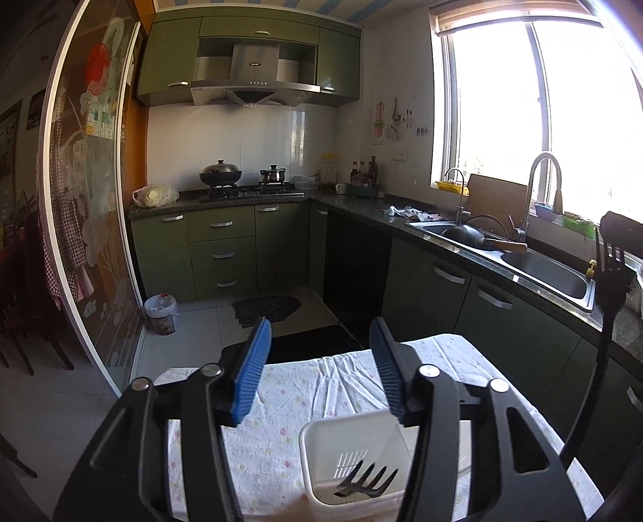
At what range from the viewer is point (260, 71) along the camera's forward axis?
1.398 m

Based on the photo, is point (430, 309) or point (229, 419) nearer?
point (229, 419)

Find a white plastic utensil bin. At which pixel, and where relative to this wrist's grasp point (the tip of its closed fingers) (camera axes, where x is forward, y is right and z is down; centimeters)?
(322,436), offset (0.3, 0.2, 7.9)

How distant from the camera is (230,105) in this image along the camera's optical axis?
1.674 meters

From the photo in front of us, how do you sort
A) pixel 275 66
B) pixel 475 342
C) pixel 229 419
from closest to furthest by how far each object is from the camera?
pixel 229 419, pixel 475 342, pixel 275 66

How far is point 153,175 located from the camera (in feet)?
5.300

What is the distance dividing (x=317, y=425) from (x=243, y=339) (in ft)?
4.728

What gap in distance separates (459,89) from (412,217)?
996mm

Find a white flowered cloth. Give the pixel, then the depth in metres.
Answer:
(290,397), 0.316 metres

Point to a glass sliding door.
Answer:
(88, 225)

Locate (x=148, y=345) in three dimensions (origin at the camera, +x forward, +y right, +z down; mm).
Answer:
(1251, -1095, 527)

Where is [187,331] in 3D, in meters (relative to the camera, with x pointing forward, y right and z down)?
(1.441, -0.877, 0.458)

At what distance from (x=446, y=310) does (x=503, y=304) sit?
23.6 centimetres

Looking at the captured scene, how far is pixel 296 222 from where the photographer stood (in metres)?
1.735

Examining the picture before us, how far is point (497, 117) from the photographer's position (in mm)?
937

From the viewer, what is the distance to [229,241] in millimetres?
1591

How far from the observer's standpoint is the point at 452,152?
4.278 ft

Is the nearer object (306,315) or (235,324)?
(235,324)

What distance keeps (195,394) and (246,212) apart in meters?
1.605

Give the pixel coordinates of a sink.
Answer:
(541, 273)

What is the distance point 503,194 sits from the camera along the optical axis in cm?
92.7

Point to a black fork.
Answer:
(365,479)
